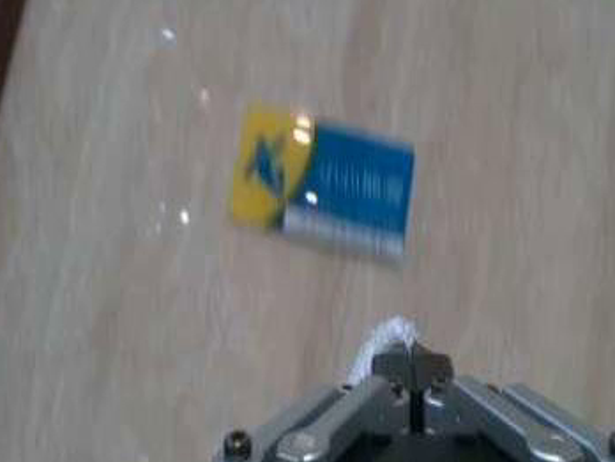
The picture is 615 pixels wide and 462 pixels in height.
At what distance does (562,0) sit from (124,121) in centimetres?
32.3

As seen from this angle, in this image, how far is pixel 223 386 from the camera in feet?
1.258

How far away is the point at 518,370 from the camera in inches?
15.00

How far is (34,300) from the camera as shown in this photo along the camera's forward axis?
390mm

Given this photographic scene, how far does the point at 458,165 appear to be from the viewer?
39.4 cm

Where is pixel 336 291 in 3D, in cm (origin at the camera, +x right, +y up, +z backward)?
(2.1, -3.0, -38.7)

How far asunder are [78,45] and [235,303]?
17.0cm

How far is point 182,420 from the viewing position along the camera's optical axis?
382 millimetres

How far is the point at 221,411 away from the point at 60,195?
0.490ft

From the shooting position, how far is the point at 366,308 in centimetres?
38.6

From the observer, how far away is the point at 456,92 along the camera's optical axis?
1.306 feet

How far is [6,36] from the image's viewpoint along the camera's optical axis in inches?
15.54

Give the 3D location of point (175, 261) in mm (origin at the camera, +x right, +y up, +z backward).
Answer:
(-85, -14, -391)

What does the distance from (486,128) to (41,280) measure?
30.7cm

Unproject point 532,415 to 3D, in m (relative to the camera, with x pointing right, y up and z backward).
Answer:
(0.064, -0.039, -0.159)

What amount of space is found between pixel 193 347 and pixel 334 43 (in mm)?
182

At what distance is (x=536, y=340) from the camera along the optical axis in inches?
15.06

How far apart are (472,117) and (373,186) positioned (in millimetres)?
82
